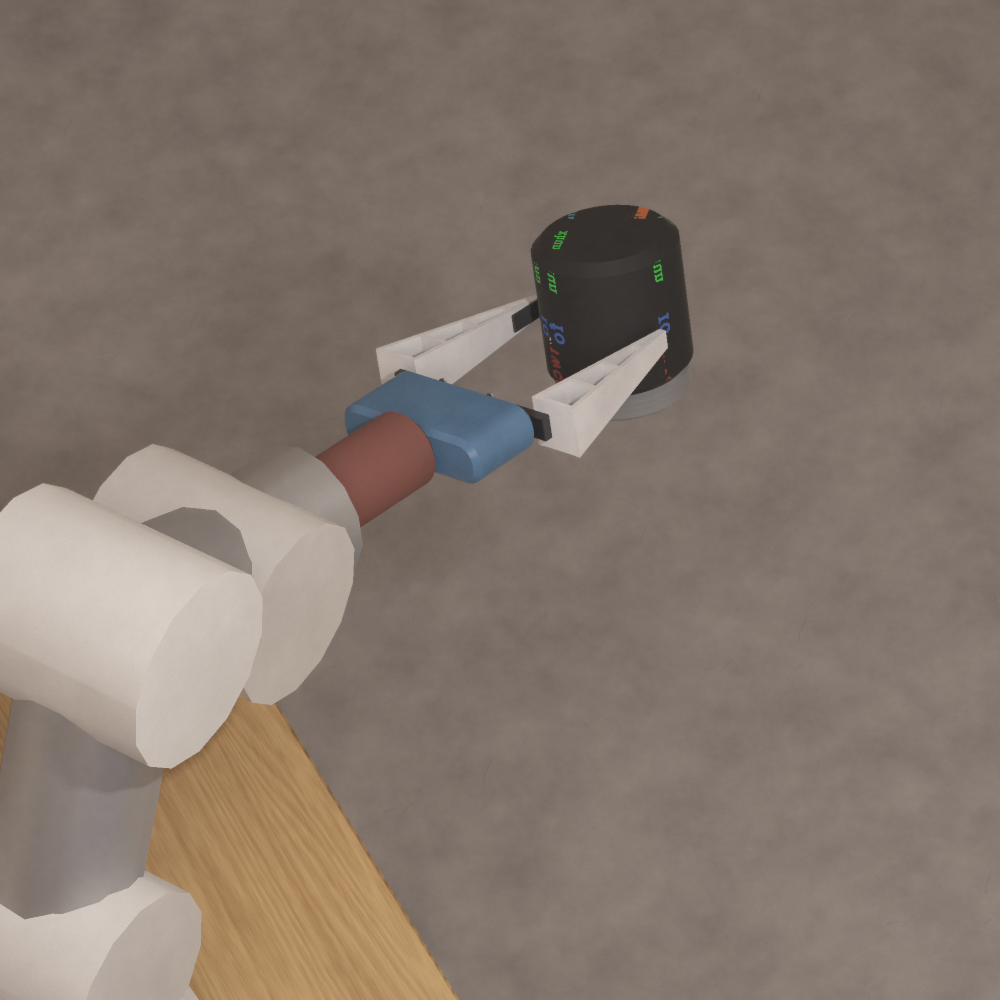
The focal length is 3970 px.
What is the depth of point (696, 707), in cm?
317.4
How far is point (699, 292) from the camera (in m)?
3.48
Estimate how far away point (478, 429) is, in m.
2.04
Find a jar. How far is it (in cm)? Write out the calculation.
Location: (614, 298)
Endpoints: (541, 323), (687, 302)
Apparent size = sqrt((687 - 541)^2 + (323 - 302)^2) = 148 px
True size: about 8.0 cm
Depth = focal length * true size / apparent size = 3970 * 8.0 / 148 = 214.6 cm
